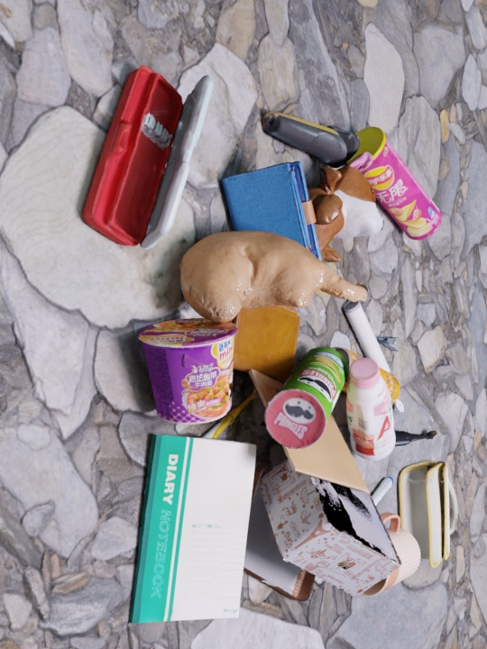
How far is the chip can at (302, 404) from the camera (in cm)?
104.6
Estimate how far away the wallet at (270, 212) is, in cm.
104.6
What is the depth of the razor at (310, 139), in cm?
115.9
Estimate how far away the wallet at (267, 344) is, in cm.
107.4
